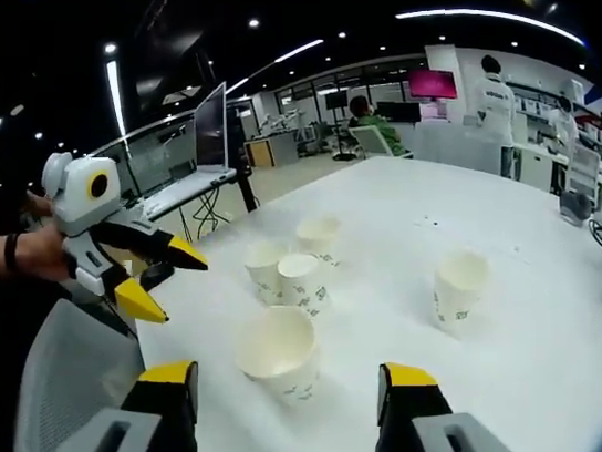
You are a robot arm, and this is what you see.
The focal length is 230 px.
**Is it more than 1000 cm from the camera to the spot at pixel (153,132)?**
No

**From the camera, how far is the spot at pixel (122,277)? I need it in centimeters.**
14.7 cm

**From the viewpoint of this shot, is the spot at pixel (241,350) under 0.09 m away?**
No

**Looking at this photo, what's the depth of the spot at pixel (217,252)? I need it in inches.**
20.9 in

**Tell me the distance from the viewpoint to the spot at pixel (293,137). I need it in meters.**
4.875 m

